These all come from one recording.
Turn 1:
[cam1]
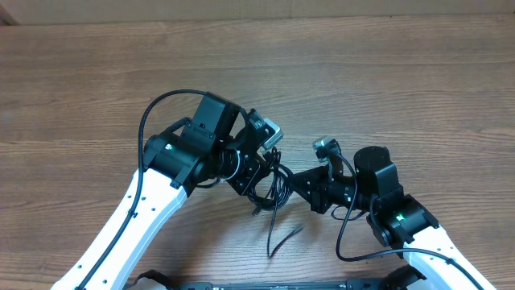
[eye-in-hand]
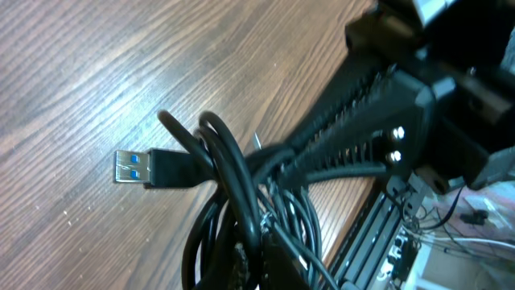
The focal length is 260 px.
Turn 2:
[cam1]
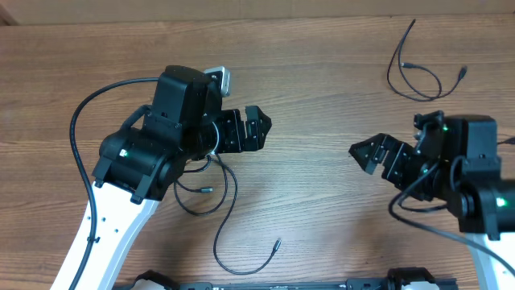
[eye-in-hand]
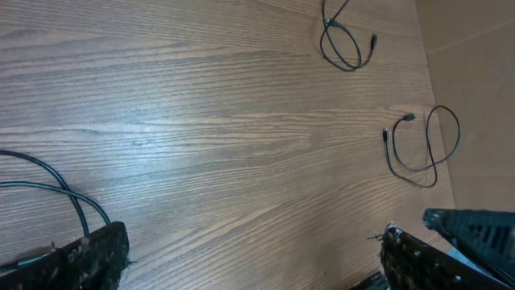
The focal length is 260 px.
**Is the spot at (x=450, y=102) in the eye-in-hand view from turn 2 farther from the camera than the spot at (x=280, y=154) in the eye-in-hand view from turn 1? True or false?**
True.

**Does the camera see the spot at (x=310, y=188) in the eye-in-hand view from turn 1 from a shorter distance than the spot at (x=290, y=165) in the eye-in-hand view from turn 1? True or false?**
False.

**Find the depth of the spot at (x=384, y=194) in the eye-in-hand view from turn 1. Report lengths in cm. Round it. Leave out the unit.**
37

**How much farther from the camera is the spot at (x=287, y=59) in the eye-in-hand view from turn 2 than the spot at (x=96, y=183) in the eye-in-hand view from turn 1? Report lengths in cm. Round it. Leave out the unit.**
26

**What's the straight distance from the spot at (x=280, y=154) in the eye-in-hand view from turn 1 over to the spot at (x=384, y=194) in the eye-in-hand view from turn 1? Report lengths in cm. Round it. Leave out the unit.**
29

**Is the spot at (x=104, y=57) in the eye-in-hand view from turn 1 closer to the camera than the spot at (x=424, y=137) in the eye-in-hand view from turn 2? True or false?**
True.

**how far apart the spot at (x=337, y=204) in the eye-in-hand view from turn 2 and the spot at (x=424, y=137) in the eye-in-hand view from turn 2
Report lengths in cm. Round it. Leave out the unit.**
41

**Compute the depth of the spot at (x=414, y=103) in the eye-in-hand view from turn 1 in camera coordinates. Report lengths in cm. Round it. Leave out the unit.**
11

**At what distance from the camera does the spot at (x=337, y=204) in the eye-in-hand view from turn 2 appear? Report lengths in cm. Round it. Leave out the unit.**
54

